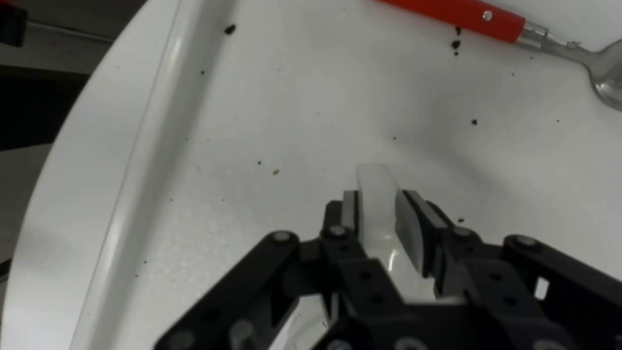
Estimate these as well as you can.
**Let me know the depth of the surface at x=170, y=270. Measure in m. A rough figure will do.**
~0.24 m.

**What's the camera depth reading for the surface at x=507, y=142 (m)? A rough figure will do.**
~0.22 m.

**Are the camera and the surface at x=376, y=129 more than 0.12 m apart? Return a boolean.**
True

**What depth would a depth sensor at the camera report for the surface at x=134, y=81 (m)? A rough figure will do.**
~0.22 m.

